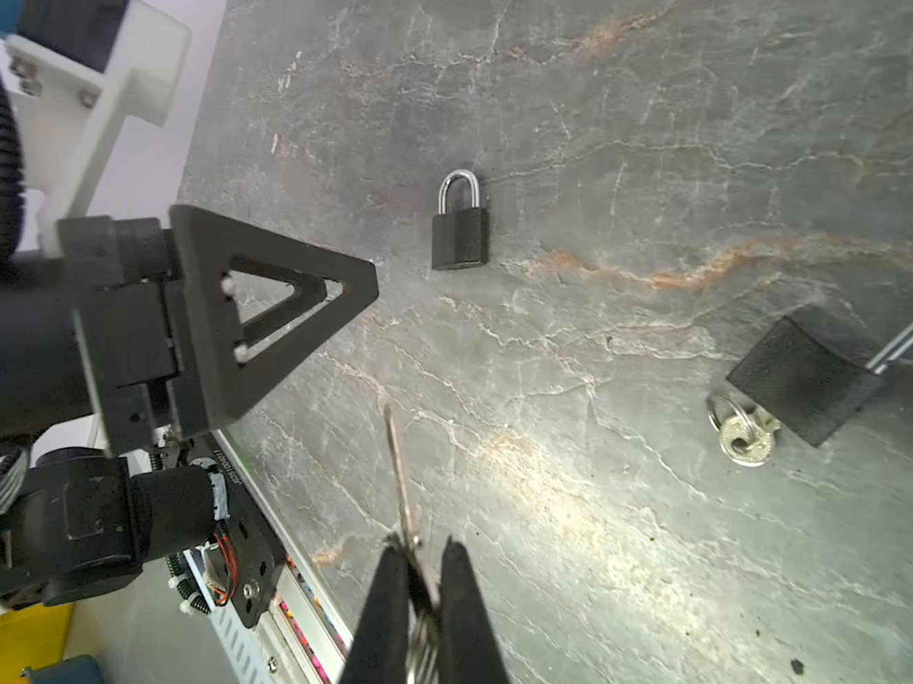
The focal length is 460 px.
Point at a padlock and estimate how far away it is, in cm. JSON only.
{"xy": [460, 231], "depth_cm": 24.7}
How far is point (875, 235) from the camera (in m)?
0.152
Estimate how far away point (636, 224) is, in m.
0.200
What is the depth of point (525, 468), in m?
0.225
